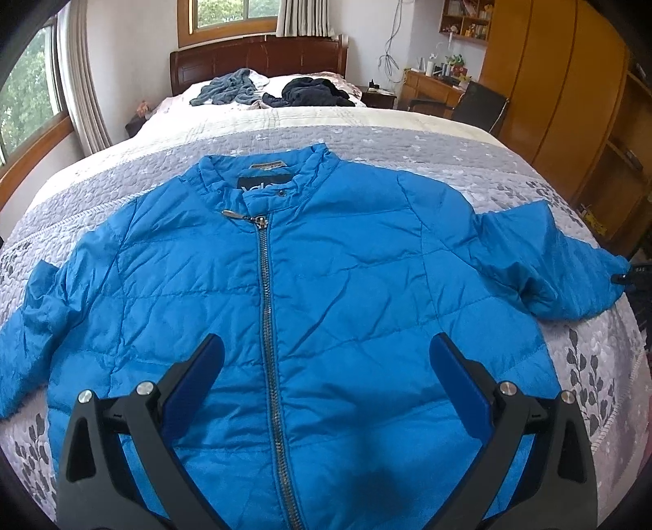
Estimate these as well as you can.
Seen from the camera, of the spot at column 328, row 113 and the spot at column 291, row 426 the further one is the spot at column 328, row 113.
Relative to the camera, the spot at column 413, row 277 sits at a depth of 0.216 meters.
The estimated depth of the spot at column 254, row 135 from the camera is 0.394 meters.
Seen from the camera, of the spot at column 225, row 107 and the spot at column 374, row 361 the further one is the spot at column 225, row 107.
